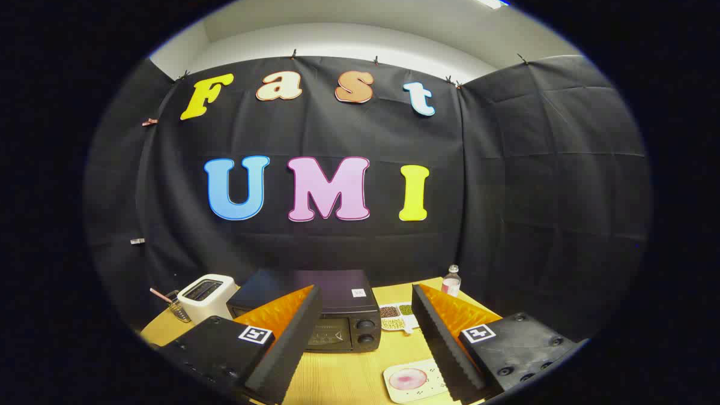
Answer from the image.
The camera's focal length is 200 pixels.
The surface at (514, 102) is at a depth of 0.697 m.
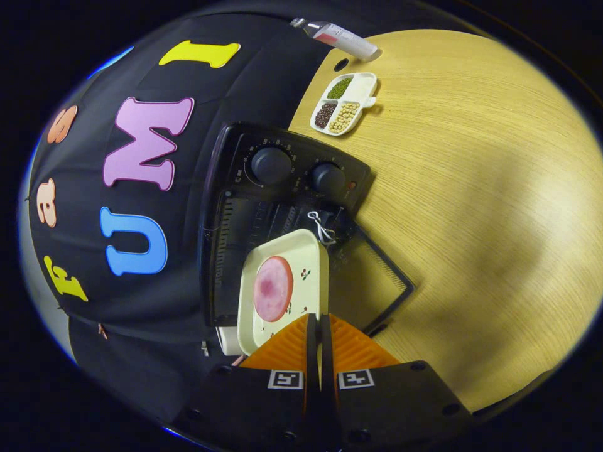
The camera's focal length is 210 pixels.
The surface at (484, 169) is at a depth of 0.131 m.
